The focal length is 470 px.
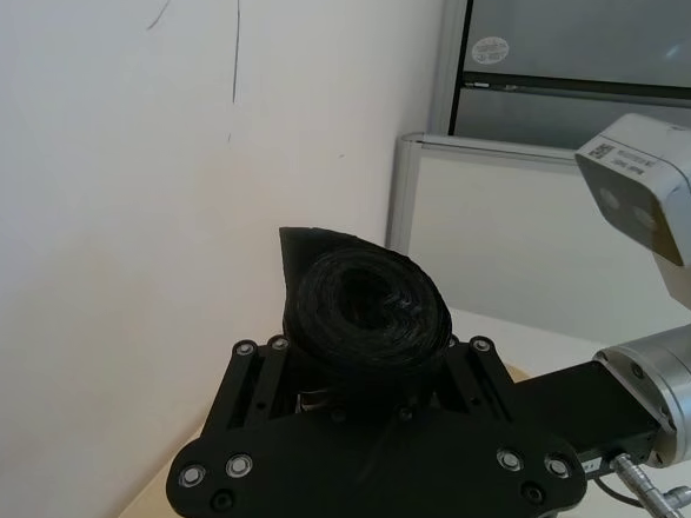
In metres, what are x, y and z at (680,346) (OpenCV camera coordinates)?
(0.152, 0.040, 0.207)

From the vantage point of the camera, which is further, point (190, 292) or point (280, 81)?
point (280, 81)

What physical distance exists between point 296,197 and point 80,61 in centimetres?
24.8

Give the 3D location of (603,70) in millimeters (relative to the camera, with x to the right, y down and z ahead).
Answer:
(431, -316, 771)

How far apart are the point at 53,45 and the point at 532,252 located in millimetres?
712

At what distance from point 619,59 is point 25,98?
0.860 metres

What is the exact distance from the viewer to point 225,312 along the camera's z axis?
0.367 metres

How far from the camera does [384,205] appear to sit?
0.759m

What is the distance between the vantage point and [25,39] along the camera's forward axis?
0.175 m

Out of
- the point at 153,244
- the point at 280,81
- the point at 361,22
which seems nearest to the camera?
the point at 153,244

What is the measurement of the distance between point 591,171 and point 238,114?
22.6cm

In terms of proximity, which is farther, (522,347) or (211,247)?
(522,347)

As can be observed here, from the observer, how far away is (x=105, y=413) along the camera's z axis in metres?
0.265

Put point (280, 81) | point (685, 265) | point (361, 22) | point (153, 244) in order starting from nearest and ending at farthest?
1. point (685, 265)
2. point (153, 244)
3. point (280, 81)
4. point (361, 22)

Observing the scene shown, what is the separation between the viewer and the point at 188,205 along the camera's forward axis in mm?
291

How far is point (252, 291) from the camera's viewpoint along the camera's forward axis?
40.1cm

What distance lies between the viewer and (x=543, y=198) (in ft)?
2.360

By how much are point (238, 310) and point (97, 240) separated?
0.548 feet

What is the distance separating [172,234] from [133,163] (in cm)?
5.6

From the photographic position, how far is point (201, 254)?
31.6cm

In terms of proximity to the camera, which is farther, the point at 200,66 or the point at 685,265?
the point at 200,66

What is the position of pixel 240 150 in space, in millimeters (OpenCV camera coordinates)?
(-75, -77, 331)

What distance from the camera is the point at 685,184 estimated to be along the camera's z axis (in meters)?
0.152
